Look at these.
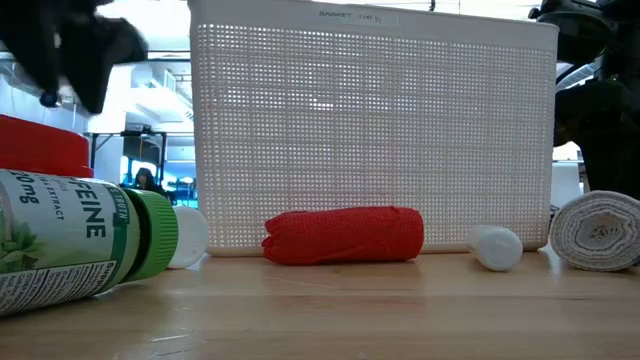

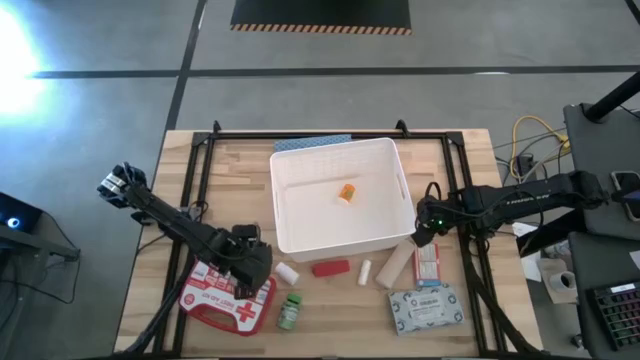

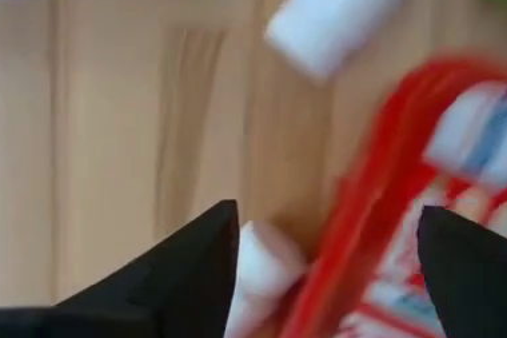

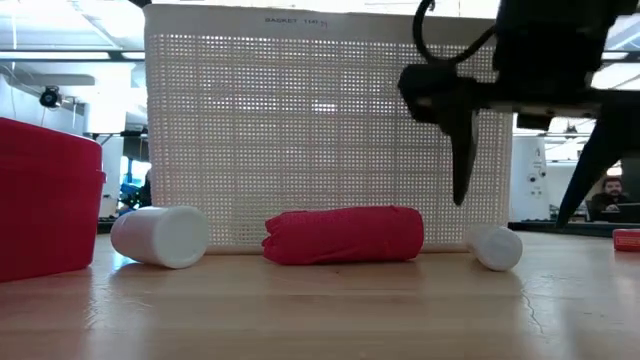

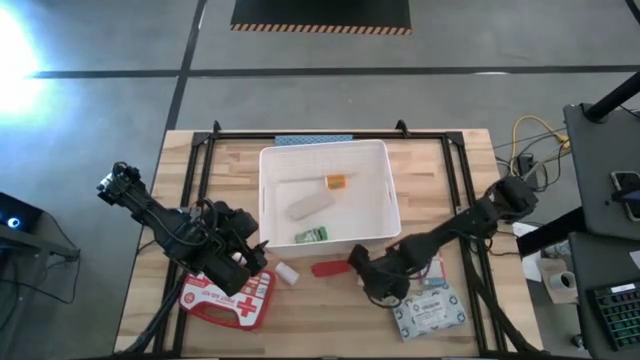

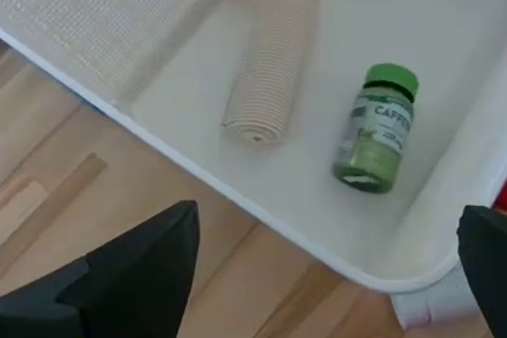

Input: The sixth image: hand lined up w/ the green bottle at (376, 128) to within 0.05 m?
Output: No.
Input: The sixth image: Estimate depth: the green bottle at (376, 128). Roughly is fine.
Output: 0.34 m.
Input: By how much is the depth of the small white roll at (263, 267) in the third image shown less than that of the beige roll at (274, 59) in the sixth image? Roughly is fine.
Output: 0.18 m.
